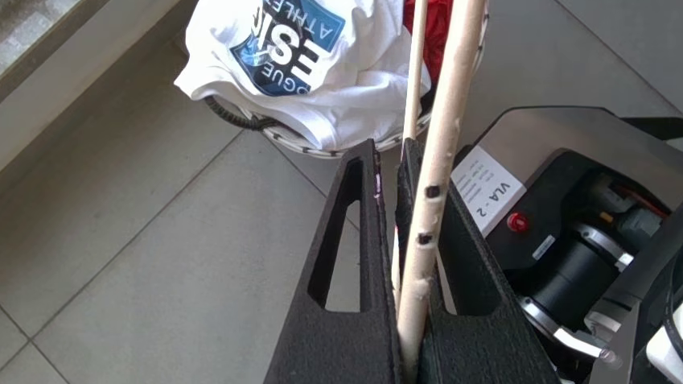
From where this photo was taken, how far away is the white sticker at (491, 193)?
Roughly 29.8 inches
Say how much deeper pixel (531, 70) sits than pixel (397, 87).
Roughly 14.7 inches
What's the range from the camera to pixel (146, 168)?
Roughly 40.1 inches
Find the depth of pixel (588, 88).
Roughly 39.9 inches
